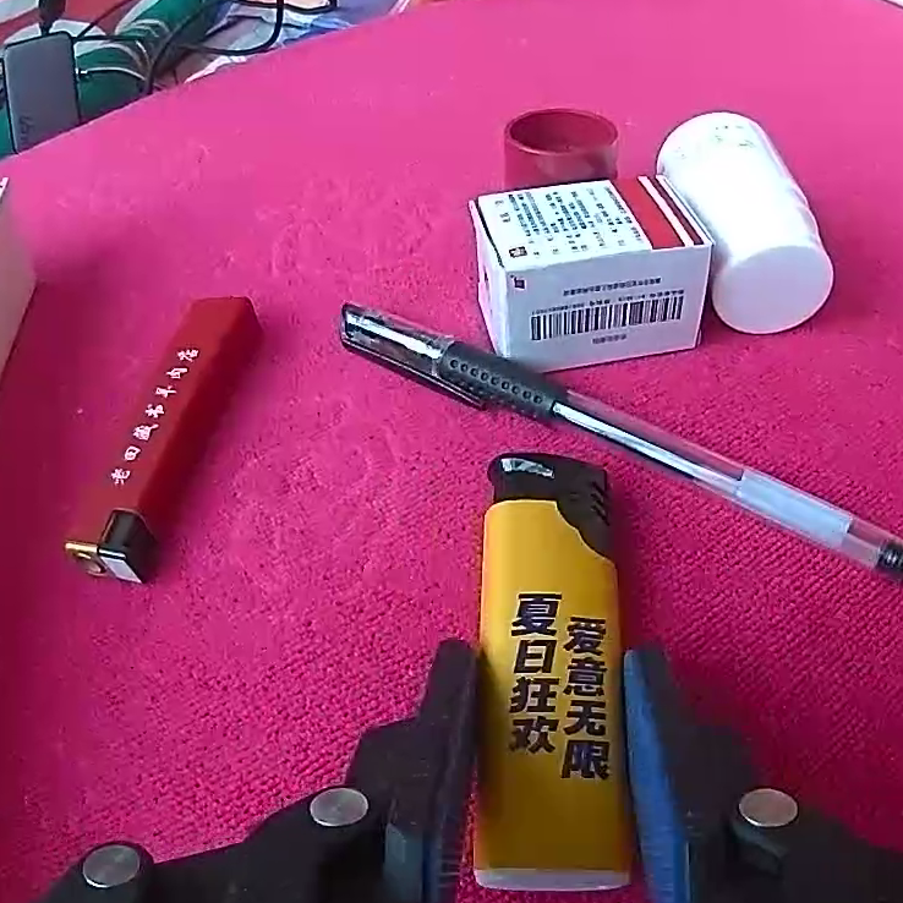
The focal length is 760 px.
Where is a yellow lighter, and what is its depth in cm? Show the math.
Location: (551, 668)
Edge pixels: (485, 672), (619, 672)
Span in the image = 619 − 485 = 134 px
Real span ≈ 2.1 cm
Distance from the camera = focal length × real span / span in the image = 760 × 2.1 / 134 = 11.9 cm
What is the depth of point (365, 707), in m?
0.126
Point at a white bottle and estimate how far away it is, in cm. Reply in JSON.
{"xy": [753, 222], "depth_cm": 16.7}
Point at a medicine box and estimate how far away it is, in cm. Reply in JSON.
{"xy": [594, 277], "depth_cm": 15.8}
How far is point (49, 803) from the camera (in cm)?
11.0
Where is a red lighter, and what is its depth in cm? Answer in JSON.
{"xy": [165, 436], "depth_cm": 15.0}
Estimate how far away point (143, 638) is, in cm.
13.3
